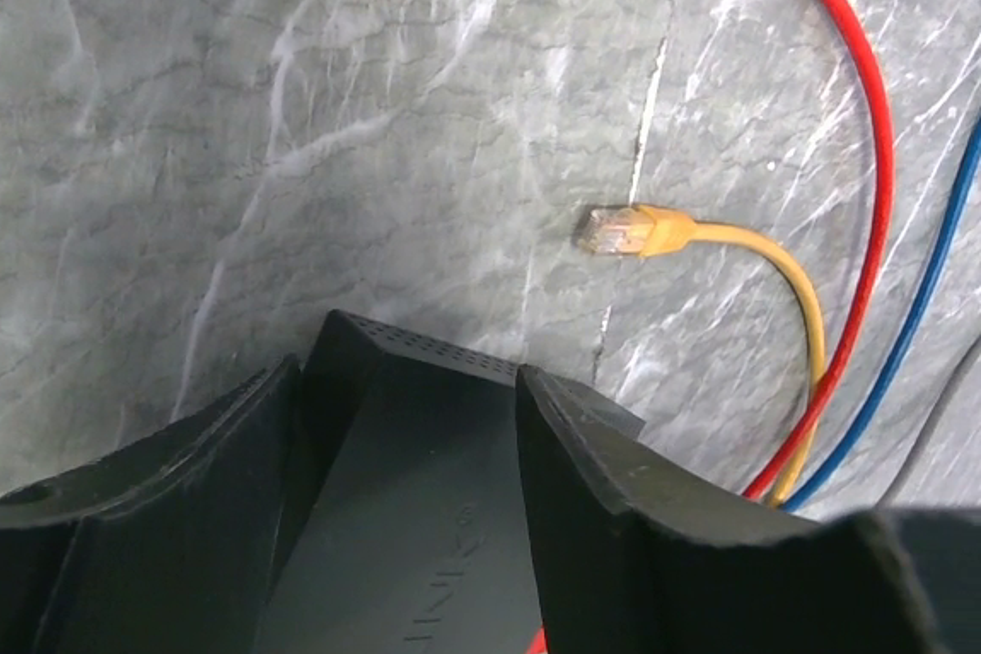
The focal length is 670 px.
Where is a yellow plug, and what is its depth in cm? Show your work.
Pixel: (642, 229)
Edges: (636, 254), (640, 205)
Size in pixels = √((640 - 636)² + (254 - 205)²) = 49 px
Real size ≈ 1.4 cm
Depth = focal length · real size / size in pixels = 670 · 1.4 / 49 = 19.1 cm
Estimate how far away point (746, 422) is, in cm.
28.6
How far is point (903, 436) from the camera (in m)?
0.41
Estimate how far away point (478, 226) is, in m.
0.17
